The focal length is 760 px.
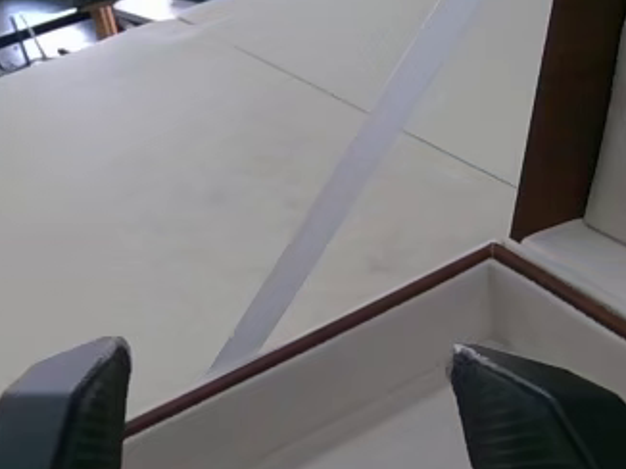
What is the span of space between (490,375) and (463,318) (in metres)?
0.090

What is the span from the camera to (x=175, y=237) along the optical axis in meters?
0.320

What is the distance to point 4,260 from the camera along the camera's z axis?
0.326 meters

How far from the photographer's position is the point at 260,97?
0.441m

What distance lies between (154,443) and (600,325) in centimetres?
9.5

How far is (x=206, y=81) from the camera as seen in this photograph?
479 millimetres

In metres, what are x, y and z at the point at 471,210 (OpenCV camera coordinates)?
(0.061, -0.009, 0.302)

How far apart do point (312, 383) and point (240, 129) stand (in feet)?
0.854

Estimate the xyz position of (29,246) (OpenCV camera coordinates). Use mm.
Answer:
(-130, 5, 333)

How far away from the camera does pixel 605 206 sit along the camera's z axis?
7.41 inches

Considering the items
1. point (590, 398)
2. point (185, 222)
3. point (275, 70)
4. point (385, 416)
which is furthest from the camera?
point (275, 70)

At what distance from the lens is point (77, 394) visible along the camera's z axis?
0.236 feet

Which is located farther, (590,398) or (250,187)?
(250,187)

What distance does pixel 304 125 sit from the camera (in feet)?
1.299

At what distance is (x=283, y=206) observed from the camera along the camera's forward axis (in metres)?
0.328

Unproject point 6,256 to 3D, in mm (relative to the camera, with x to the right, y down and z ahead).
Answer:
(-140, 10, 329)

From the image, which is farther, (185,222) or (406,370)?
(185,222)

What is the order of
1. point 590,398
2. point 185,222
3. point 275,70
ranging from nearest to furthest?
point 590,398, point 185,222, point 275,70

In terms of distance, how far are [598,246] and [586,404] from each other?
0.388ft

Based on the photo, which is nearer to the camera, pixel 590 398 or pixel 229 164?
pixel 590 398

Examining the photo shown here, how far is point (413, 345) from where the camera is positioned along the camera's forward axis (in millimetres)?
174

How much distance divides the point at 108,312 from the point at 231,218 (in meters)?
0.073
